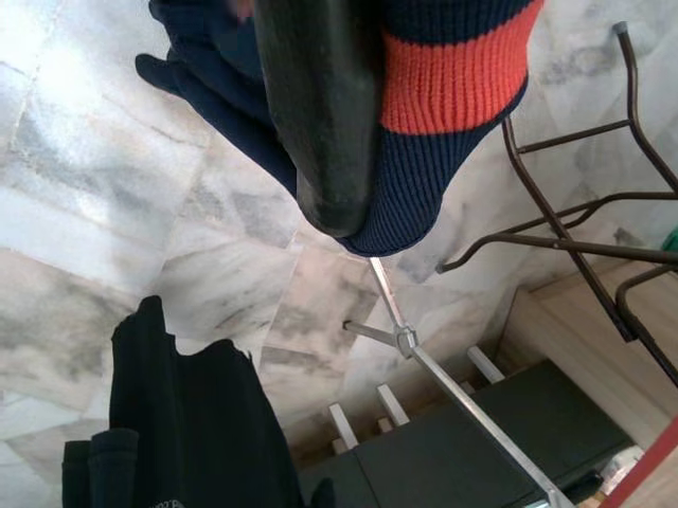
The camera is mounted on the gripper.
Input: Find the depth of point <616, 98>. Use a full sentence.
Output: From the lens, point <616, 98> is about 113.0 cm away.
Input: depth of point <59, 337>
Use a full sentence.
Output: The camera depth at point <59, 337> is 86.1 cm.
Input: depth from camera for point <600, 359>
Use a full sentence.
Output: The estimated depth of point <600, 359> from the camera is 116.4 cm.
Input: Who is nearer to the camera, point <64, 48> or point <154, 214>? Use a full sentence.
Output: Comparing how far point <64, 48> and point <154, 214> are from the camera, the nearer is point <64, 48>.
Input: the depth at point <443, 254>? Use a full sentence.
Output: Point <443, 254> sits 118.2 cm from the camera.
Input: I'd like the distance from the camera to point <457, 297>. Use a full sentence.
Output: Looking through the camera, point <457, 297> is about 131.7 cm away.
